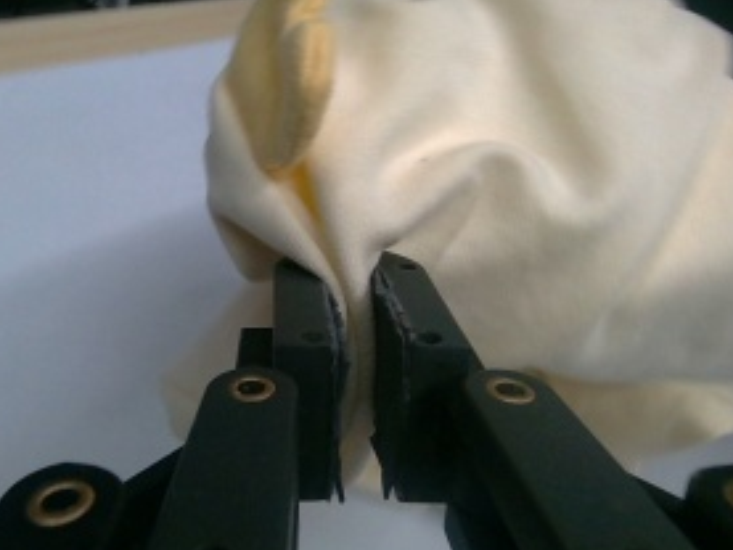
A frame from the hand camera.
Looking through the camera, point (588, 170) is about 11 centimeters away.
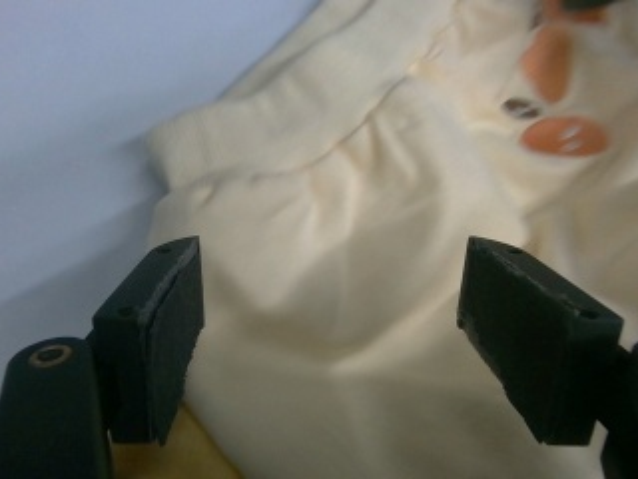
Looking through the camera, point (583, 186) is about 19 centimeters away.
